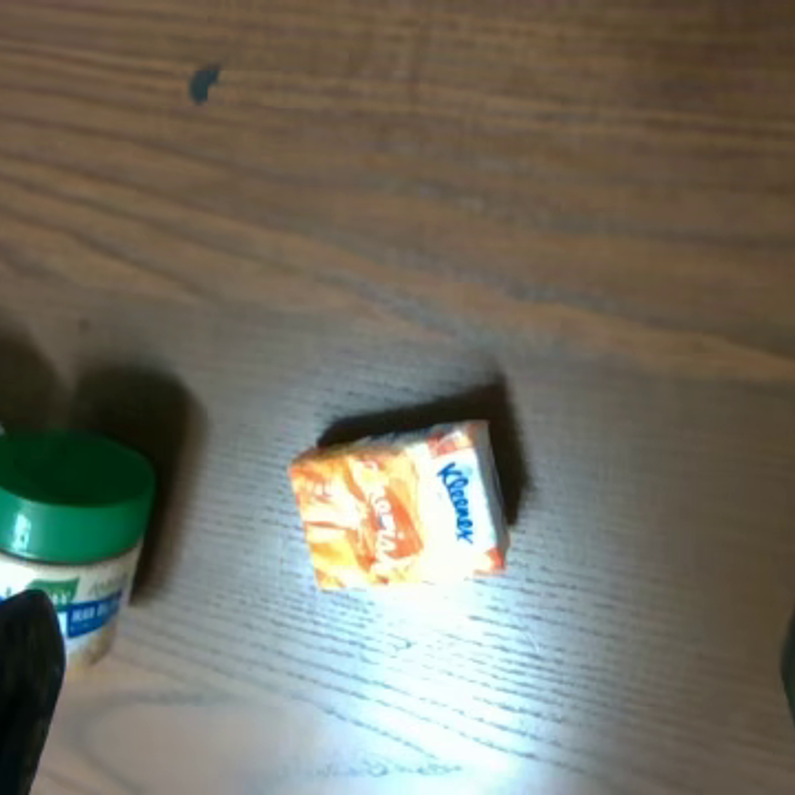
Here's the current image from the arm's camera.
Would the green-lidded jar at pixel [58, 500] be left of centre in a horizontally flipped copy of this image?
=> no
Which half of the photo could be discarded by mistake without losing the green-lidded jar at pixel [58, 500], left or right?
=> right
